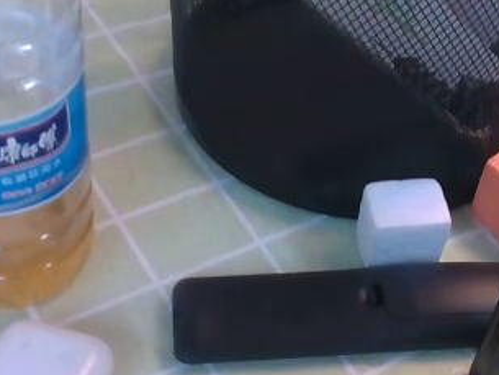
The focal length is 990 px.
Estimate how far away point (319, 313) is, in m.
0.38
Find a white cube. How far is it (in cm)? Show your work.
Position in the image: (403, 218)
Edges: (356, 224), (451, 218)
Size in the image = √((451 - 356)² + (224 - 218)²) = 95 px
Physical size ≈ 4.0 cm
Depth = focal length × physical size / size in the image = 990 × 4.0 / 95 = 41.7 cm
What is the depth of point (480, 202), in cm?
44.1
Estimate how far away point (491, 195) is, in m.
0.43
